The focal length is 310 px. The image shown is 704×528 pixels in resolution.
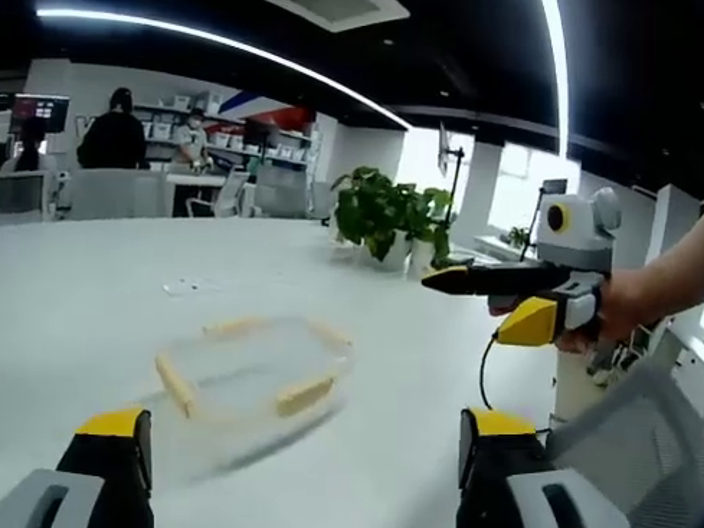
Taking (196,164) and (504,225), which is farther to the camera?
(504,225)

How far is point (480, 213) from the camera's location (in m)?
5.24

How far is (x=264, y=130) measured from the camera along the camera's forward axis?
4.12 metres

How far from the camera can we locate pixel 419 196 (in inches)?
34.88

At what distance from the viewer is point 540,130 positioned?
13.348 ft

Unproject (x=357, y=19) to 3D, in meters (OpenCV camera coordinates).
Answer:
(0.131, -2.303, 2.194)

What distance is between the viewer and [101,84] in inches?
120.47

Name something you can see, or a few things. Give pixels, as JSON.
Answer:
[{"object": "white table", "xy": [41, 312]}]

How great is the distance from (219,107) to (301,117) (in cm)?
179.9

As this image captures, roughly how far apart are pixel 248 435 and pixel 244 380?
8.3 cm

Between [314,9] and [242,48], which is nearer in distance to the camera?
[314,9]

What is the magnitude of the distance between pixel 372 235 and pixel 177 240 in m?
0.55

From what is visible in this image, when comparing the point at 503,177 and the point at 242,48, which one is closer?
the point at 242,48

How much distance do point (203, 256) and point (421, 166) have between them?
580.5cm

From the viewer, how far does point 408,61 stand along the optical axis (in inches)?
133.05

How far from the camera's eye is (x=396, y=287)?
0.78 metres

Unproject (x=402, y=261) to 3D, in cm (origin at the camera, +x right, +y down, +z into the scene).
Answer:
(15.1, -0.9, 90.9)

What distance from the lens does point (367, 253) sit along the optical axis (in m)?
0.93
